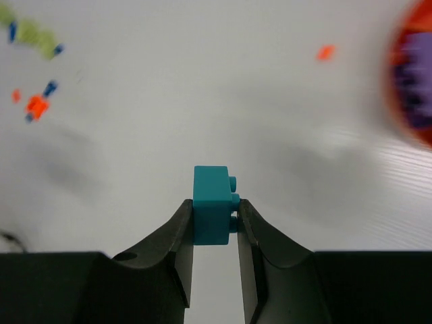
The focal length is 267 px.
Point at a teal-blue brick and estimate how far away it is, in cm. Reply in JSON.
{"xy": [212, 212], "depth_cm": 13.2}
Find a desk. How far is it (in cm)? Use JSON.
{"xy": [202, 108], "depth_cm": 39.8}
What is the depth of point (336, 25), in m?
0.305
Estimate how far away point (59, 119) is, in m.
0.572
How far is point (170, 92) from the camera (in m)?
0.425
